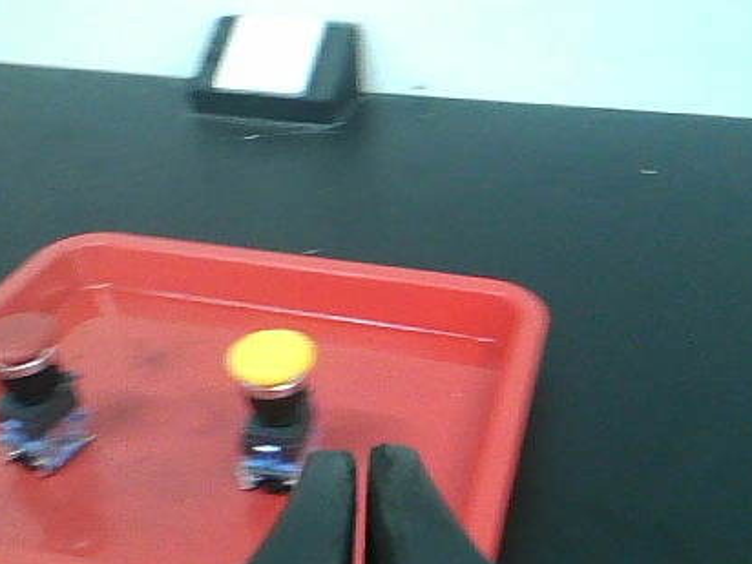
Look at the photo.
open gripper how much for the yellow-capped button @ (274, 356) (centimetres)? ~4.2 centimetres
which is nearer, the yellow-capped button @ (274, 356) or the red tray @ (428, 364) The yellow-capped button
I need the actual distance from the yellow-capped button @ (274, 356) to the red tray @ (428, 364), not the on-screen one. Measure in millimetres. ~138 millimetres
